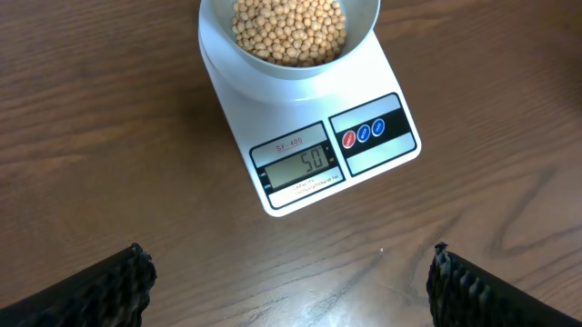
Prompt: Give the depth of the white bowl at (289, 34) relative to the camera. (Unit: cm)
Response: 22.6 cm.

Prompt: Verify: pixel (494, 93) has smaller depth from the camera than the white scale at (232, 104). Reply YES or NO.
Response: NO.

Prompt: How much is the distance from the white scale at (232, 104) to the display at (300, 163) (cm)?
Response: 7.5 cm.

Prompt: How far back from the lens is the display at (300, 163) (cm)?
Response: 24.9 cm.

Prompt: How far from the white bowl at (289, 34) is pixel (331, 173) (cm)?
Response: 11.6 cm.

